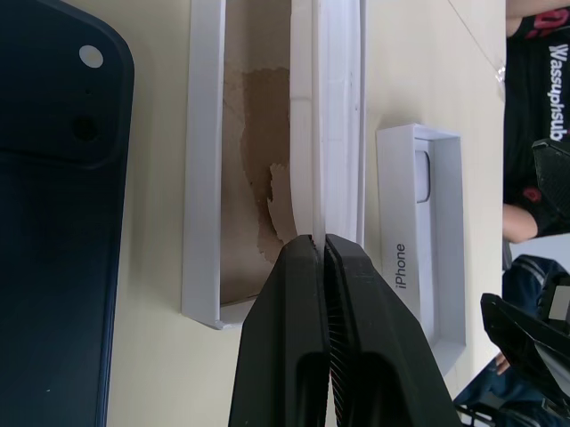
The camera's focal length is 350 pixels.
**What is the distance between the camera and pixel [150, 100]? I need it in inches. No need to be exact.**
5 in

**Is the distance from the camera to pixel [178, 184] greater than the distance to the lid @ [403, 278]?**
nope

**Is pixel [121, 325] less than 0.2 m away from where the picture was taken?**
yep

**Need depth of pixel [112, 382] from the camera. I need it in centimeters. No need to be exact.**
11 cm

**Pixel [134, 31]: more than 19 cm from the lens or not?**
nope

